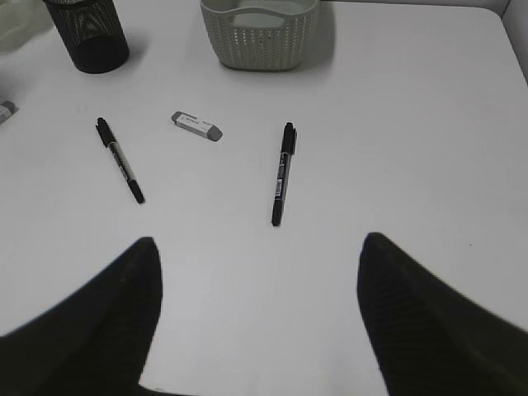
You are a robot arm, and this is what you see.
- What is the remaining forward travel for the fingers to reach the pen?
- 295 mm
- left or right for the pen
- Right
